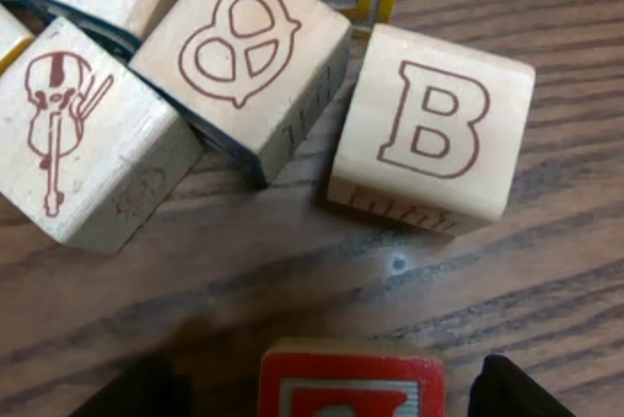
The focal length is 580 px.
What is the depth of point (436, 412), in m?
0.088
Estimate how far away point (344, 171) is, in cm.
10.0
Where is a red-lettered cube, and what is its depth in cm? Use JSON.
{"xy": [351, 394], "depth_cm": 8.8}
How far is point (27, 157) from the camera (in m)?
0.099
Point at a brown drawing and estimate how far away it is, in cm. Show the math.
Position in the image: (236, 52)
Edge pixels: (211, 21), (280, 74)
Span in the image = √((280 - 211)² + (74 - 21)²) = 87 px
Actual span ≈ 1.6 cm
Distance from the camera = focal length · actual span / span in the image = 580 · 1.6 / 87 = 10.7 cm
